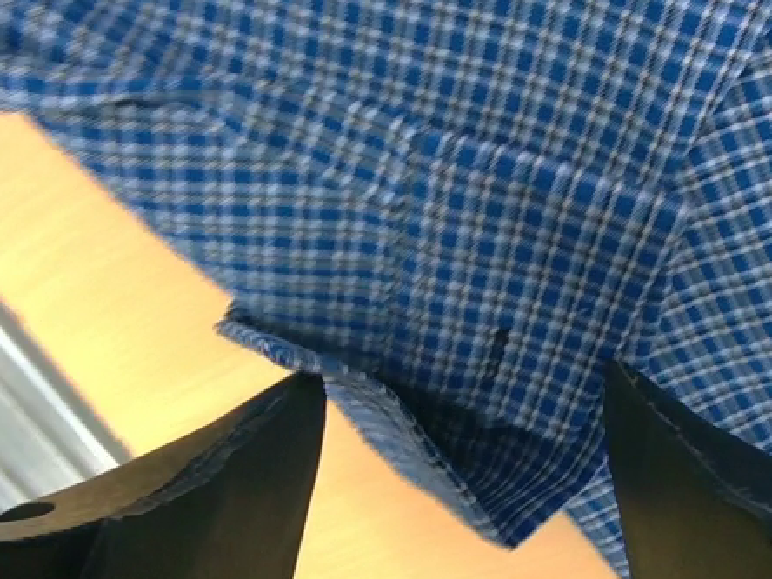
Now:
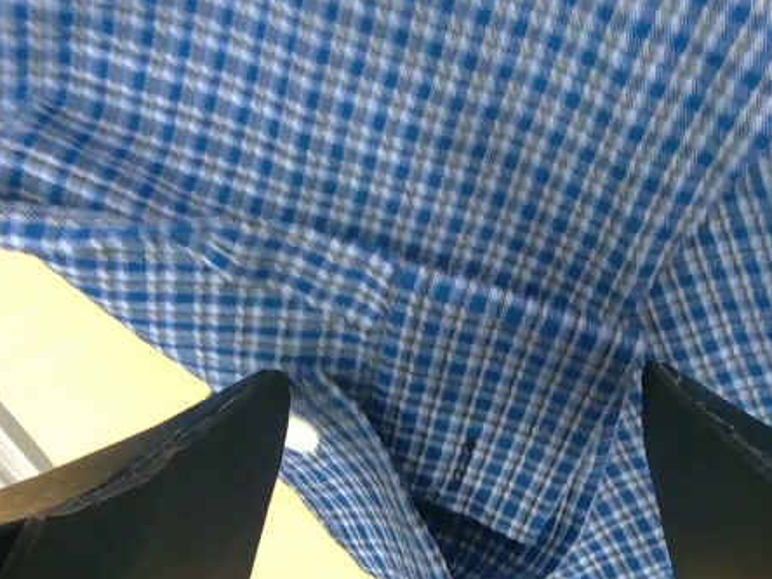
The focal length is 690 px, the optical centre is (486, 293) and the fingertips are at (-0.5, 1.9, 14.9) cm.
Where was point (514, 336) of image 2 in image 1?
[546, 205]
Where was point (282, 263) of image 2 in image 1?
[298, 130]
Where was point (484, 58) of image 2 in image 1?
out of view
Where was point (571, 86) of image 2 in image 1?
out of view
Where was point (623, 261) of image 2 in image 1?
[662, 118]
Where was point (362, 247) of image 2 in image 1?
[383, 112]
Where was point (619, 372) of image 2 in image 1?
[661, 241]
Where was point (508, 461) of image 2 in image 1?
[544, 352]
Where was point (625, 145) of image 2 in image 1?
out of view
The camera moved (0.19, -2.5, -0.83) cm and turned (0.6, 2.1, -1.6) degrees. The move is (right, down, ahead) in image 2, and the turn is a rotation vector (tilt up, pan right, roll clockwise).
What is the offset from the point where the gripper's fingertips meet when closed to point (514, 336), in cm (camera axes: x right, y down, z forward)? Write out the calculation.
In image 1: (546, 205)
Lens distortion: small
Corrected for the turn = (546, 205) rotated by (-0.6, -2.1, 1.6) degrees = (523, 214)
Parallax in y = 214 - 336 = -122 px
Pixels from centre = 214 - 293 = -79 px
Depth = (focal length · move down - pixels from centre · move ahead) / parallax = (690 · (-2.5) - (-79) · (-0.83)) / (-122) = (-1725 - 65.57) / (-122) = -1790.57 / (-122) = 14.7 cm
Right of the camera = (x - centre x) · depth / focal length = (514 - 486) · 14.7 / 690 = 0.6 cm
Down from the camera = (y - centre y) · depth / focal length = (336 - 293) · 14.7 / 690 = 0.9 cm
Offset = (right, down, depth) - fingertips = (0.6, 0.9, 14.7) - (-0.5, 1.9, 14.9) = (1.1, -1.0, -0.2) cm
Is that point where the fingertips would close? maybe
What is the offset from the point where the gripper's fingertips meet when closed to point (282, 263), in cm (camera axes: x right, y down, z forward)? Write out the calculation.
In image 1: (298, 130)
Lens distortion: small
Corrected for the turn = (298, 130) rotated by (-0.6, -2.1, 1.6) degrees = (276, 130)
Parallax in y = 130 - 263 = -133 px
Pixels from centre = 130 - 293 = -163 px
Depth = (focal length · move down - pixels from centre · move ahead) / parallax = (690 · (-2.5) - (-163) · (-0.83)) / (-133) = (-1725 - 135.29) / (-133) = -1860.29 / (-133) = 14.0 cm
Right of the camera = (x - centre x) · depth / focal length = (282 - 486) · 14.0 / 690 = -4.1 cm
Down from the camera = (y - centre y) · depth / focal length = (263 - 293) · 14.0 / 690 = -0.6 cm
Offset = (right, down, depth) - fingertips = (-4.1, -0.6, 14.0) - (-0.5, 1.9, 14.9) = (-3.6, -2.5, -0.9) cm
Is that point where the fingertips would close? no
